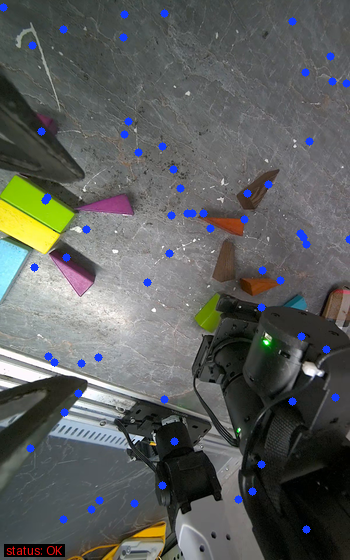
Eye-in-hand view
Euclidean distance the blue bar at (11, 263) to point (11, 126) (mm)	224
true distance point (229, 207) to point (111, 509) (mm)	710
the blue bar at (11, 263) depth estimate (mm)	234
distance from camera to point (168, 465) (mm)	315
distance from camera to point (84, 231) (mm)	258
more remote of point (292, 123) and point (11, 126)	point (292, 123)
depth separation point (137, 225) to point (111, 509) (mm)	184
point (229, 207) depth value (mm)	307
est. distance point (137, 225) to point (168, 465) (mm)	381
